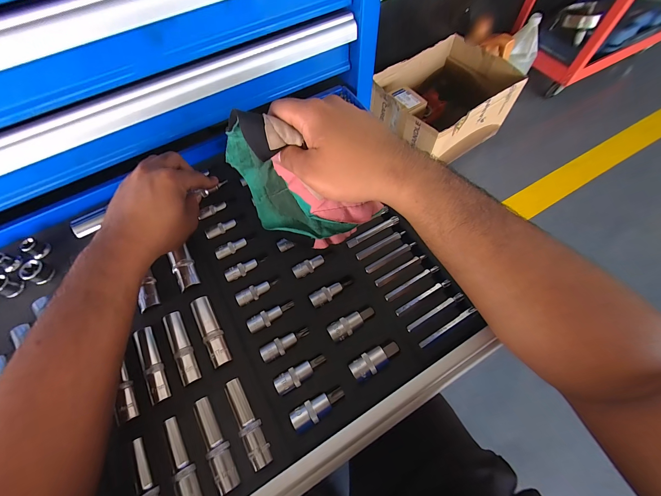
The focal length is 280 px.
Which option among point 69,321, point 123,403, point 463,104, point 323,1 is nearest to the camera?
point 69,321

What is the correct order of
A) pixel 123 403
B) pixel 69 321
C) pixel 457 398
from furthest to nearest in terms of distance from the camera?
pixel 457 398
pixel 123 403
pixel 69 321

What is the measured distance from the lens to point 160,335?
29.5cm

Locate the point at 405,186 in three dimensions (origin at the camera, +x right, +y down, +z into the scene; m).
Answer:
(0.055, -0.045, 0.208)

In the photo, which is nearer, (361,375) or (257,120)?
(257,120)

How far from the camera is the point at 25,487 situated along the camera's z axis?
6.81 inches

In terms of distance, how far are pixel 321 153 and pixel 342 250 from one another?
14.1 cm

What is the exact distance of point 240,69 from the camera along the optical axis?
0.35m

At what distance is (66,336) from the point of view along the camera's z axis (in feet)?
0.70

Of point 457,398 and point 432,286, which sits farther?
point 457,398

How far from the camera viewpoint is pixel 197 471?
0.24 metres

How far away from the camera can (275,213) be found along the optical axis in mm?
309

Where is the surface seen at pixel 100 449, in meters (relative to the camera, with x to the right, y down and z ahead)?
(-0.176, 0.154, 0.216)

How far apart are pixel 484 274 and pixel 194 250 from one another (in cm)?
30.9

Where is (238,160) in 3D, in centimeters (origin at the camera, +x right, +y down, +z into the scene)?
(-9.3, -8.8, 28.4)

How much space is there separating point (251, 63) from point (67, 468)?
421mm

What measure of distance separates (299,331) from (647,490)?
0.28 m

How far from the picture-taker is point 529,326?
206 mm

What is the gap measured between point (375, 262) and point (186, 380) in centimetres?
22.7

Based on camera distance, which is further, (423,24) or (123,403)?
(423,24)

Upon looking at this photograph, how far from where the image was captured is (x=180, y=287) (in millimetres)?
316

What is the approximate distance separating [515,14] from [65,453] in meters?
1.80

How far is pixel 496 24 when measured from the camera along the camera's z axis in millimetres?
1233
